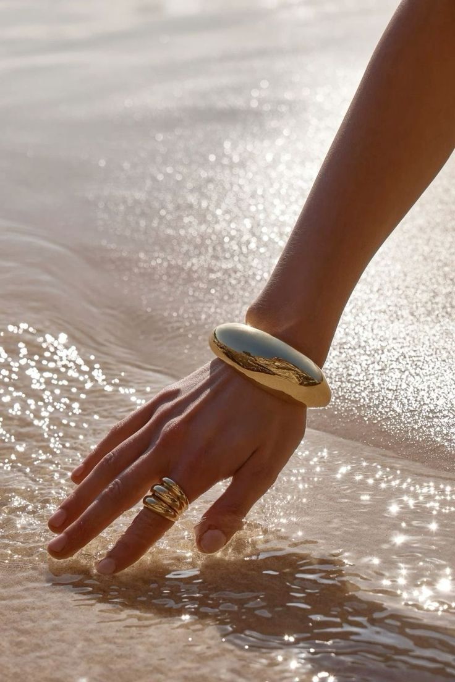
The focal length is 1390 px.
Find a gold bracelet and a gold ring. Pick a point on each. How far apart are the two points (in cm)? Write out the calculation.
Gold bracelet: at (270, 362), depth ≈ 80.4 cm
Gold ring: at (166, 499), depth ≈ 79.3 cm
Offset in the image plane ≈ 9.8 cm
Depth offset = 80.4 − 79.3 = 1.1 cm
Straight-line distance = √(offset in the image plane² + depth offset²) = √(9.8² + 1.1²) = 9.9 cm
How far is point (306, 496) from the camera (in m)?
0.887
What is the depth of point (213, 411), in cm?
81.1
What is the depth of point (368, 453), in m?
0.935
